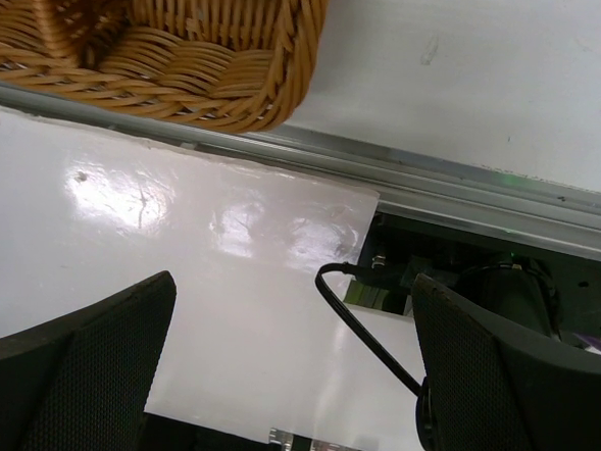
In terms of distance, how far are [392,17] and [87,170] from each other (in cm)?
23.6

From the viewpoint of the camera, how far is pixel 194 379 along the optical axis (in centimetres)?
54.7

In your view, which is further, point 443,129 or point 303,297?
point 303,297

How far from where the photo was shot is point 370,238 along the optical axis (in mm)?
285

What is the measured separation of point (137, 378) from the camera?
0.118 meters

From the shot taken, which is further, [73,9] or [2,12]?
[2,12]

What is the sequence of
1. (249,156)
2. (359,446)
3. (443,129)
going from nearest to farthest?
(443,129) < (249,156) < (359,446)

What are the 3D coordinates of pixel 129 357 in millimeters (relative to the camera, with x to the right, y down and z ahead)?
(-49, 38, 113)

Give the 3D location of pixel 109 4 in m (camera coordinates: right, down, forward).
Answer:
(-0.088, -0.102, 0.187)

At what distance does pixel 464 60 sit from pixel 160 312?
0.583 feet

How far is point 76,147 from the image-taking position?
0.936ft

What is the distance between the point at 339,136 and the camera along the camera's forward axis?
238 millimetres

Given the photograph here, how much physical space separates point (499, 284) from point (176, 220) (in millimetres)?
237

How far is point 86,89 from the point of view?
17.9 centimetres

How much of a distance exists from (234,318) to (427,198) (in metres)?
0.236

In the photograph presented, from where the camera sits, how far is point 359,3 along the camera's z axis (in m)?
0.186

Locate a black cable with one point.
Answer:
(356,324)

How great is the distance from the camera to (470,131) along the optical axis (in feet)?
0.713
